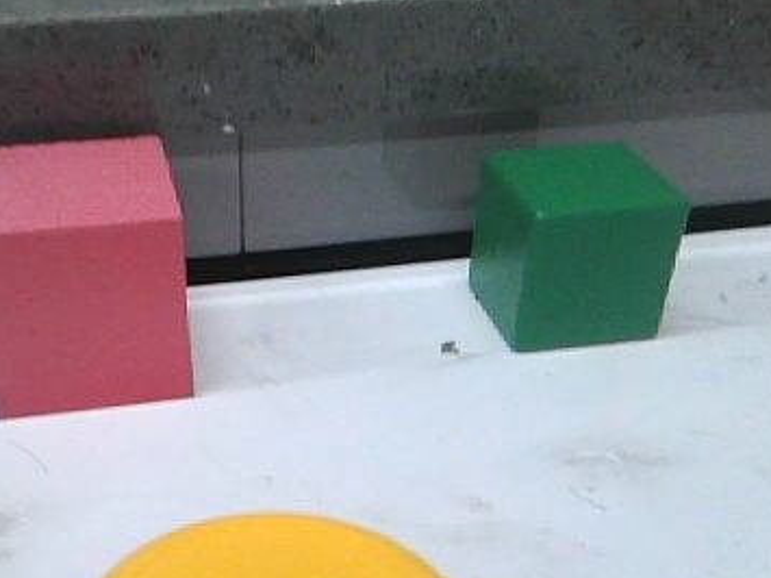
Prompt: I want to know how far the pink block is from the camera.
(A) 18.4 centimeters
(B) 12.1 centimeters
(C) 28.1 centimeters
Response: (C)

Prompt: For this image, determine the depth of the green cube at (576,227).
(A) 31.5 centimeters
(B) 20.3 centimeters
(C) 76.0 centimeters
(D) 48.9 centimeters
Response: (A)

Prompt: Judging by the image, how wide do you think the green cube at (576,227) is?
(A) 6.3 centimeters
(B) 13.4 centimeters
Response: (A)

